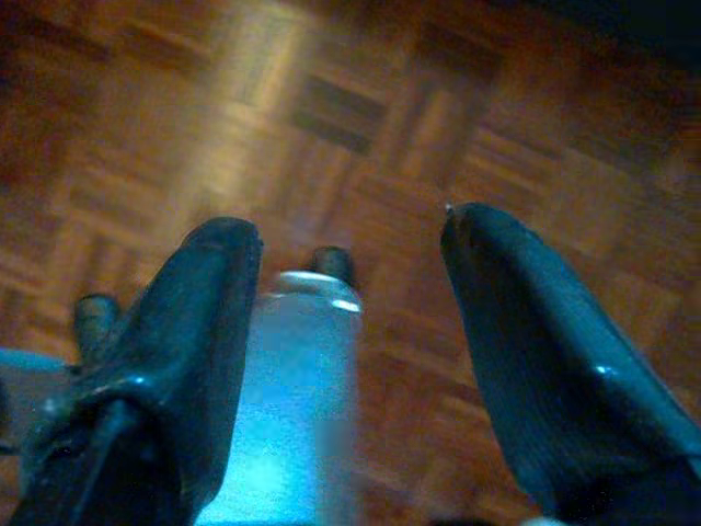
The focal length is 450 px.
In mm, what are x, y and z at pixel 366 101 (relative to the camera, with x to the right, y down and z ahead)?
(26, -221, 610)

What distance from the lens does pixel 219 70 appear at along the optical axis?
604 mm

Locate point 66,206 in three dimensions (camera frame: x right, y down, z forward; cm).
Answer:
(-40.4, -7.8, 63.1)

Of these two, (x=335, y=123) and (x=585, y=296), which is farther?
(x=335, y=123)

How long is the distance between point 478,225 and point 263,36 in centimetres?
61.2

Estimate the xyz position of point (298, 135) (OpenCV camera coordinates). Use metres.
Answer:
(-0.069, -0.176, 0.618)

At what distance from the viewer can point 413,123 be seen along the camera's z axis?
613 mm

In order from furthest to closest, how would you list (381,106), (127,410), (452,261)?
(381,106)
(452,261)
(127,410)

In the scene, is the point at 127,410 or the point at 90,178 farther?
the point at 90,178

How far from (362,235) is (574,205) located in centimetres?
31.4

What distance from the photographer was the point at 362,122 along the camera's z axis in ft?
2.016

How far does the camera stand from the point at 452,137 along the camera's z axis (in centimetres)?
61.9

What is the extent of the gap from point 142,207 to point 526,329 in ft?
2.162

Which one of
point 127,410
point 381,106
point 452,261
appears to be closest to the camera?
point 127,410

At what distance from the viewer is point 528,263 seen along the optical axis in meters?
0.068

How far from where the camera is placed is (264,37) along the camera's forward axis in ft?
1.961

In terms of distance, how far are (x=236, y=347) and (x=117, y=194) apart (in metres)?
0.645

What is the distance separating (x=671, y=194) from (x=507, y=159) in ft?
0.818

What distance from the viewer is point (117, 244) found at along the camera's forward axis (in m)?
0.643

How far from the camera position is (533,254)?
69 mm

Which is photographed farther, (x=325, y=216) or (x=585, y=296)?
(x=325, y=216)

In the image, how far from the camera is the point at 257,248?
9.7 centimetres

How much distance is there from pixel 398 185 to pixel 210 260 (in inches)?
22.68
